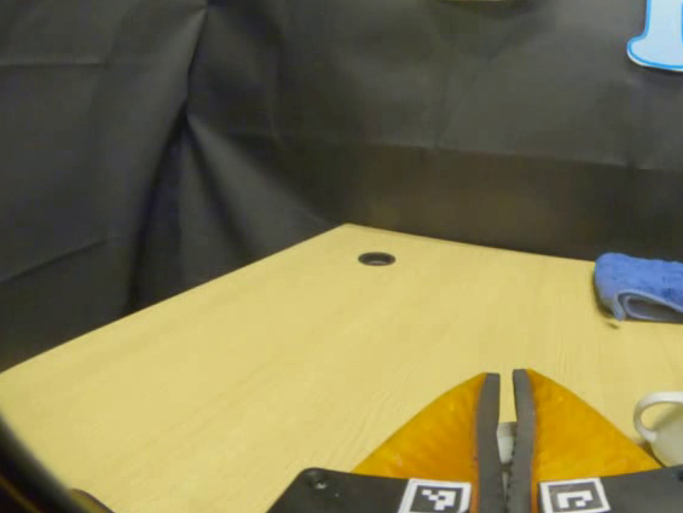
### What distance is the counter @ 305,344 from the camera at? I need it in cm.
I'd say 36.5 cm.

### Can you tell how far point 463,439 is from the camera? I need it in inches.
About 3.7 in from the camera.

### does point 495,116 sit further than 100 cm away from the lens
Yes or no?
No.

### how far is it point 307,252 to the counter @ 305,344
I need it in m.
They're about 0.280 m apart.

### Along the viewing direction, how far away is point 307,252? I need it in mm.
625 mm or so.

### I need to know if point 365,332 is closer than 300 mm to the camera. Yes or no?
No.

